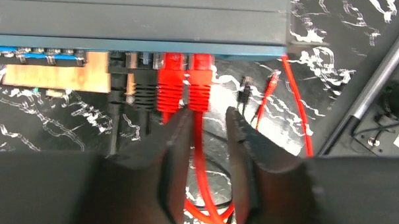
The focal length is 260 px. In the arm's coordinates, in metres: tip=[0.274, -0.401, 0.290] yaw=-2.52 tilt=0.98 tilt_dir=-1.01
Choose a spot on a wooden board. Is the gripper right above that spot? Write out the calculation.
Wooden board: at (59, 72)
Where the gripper would land: (208, 111)
Offset right in the image ≈ -0.212 m
Offset up in the image ≈ 0.051 m
Image right, in the arm's axes = (cos(yaw), sin(yaw)) = (cos(-2.52), sin(-2.52)) = (-0.813, -0.582)
Image up, in the arm's axes = (-sin(yaw), cos(yaw)) = (0.582, -0.813)
Move = offset right * image right + offset up * image up = -0.212 * (-0.813, -0.582) + 0.051 * (0.582, -0.813) = (0.202, 0.082) m
New position = tip + move = (0.274, -0.401) + (0.202, 0.082) = (0.476, -0.319) m
Distance to move = sqrt(0.202^2 + 0.082^2) = 0.218 m
Lined up (within 0.02 m)? 0.218 >= 0.02, so no
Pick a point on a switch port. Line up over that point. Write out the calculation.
Switch port: at (200, 47)
Where the gripper would land: (208, 111)
Offset right in the image ≈ -0.007 m
Offset up in the image ≈ 0.030 m
Image right, in the arm's axes = (cos(yaw), sin(yaw)) = (cos(-2.52), sin(-2.52)) = (-0.813, -0.582)
Image up, in the arm's axes = (-sin(yaw), cos(yaw)) = (0.582, -0.813)
Move = offset right * image right + offset up * image up = -0.007 * (-0.813, -0.582) + 0.030 * (0.582, -0.813) = (0.023, -0.020) m
New position = tip + move = (0.274, -0.401) + (0.023, -0.020) = (0.297, -0.421) m
Distance to move = sqrt(0.023^2 + (-0.020)^2) = 0.030 m
Lined up already (within 0.02 m)? 0.030 >= 0.02, so no
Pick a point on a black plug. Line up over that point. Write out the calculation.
Black plug: at (144, 95)
Where the gripper would land: (208, 111)
Offset right in the image ≈ -0.034 m
Offset up in the image ≈ 0.009 m
Image right, in the arm's axes = (cos(yaw), sin(yaw)) = (cos(-2.52), sin(-2.52)) = (-0.813, -0.582)
Image up, in the arm's axes = (-sin(yaw), cos(yaw)) = (0.582, -0.813)
Move = offset right * image right + offset up * image up = -0.034 * (-0.813, -0.582) + 0.009 * (0.582, -0.813) = (0.033, 0.012) m
New position = tip + move = (0.274, -0.401) + (0.033, 0.012) = (0.307, -0.389) m
Distance to move = sqrt(0.033^2 + 0.012^2) = 0.035 m
Lined up already (within 0.02 m)? 0.035 >= 0.02, so no
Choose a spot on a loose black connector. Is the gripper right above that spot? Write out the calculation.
Loose black connector: at (245, 88)
Where the gripper would land: (208, 111)
Offset right in the image ≈ 0.084 m
Offset up in the image ≈ 0.033 m
Image right, in the arm's axes = (cos(yaw), sin(yaw)) = (cos(-2.52), sin(-2.52)) = (-0.813, -0.582)
Image up, in the arm's axes = (-sin(yaw), cos(yaw)) = (0.582, -0.813)
Move = offset right * image right + offset up * image up = 0.084 * (-0.813, -0.582) + 0.033 * (0.582, -0.813) = (-0.049, -0.076) m
New position = tip + move = (0.274, -0.401) + (-0.049, -0.076) = (0.225, -0.477) m
Distance to move = sqrt((-0.049)^2 + (-0.076)^2) = 0.090 m
Lined up (within 0.02 m)? 0.090 >= 0.02, so no
